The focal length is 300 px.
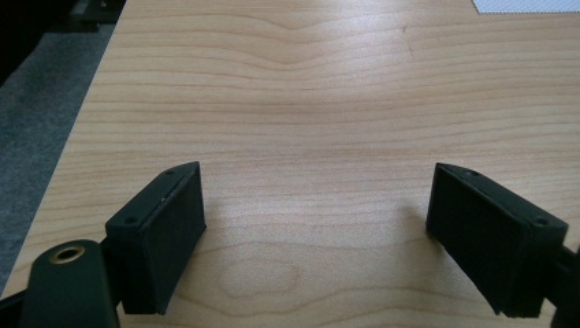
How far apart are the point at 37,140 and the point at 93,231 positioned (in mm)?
964

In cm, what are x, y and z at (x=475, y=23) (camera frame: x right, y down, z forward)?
(9.7, -7.4, 15.4)

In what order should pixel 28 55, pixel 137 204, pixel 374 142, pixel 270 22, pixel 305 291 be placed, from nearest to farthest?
1. pixel 137 204
2. pixel 305 291
3. pixel 374 142
4. pixel 270 22
5. pixel 28 55

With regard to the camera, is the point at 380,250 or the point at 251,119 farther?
the point at 251,119

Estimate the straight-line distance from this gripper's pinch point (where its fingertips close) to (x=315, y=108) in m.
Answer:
0.034

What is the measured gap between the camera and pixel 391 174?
0.113 metres

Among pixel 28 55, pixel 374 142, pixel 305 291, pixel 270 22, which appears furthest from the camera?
pixel 28 55

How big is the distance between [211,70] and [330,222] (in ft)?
0.291

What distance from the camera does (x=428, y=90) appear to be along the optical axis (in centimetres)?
13.2

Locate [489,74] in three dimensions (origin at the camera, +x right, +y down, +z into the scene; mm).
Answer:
(93, -42, 137)

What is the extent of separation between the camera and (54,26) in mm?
1030

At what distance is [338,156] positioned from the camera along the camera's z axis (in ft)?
0.381

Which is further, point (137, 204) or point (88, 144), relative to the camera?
point (88, 144)

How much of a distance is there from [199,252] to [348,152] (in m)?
0.066

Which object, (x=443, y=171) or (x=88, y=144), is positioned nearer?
(x=443, y=171)

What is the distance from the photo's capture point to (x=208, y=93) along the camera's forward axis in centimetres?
13.2

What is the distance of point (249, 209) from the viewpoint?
4.17 inches

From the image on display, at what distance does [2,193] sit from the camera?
734 millimetres

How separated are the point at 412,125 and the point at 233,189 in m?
0.077

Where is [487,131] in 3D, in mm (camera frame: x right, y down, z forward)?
(82, -13, 122)

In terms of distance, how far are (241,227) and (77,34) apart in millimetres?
1280

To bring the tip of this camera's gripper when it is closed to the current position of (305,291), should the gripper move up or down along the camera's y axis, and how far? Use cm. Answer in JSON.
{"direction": "down", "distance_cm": 3.3}

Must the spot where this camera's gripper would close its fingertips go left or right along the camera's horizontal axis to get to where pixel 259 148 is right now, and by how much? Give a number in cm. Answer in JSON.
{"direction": "left", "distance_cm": 2.2}

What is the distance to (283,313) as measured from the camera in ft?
0.296

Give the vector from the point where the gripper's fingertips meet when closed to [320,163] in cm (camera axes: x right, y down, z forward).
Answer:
(0.2, -0.8, 0.1)

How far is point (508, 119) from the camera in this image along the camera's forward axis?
0.125 m

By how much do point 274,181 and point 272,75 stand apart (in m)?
0.053
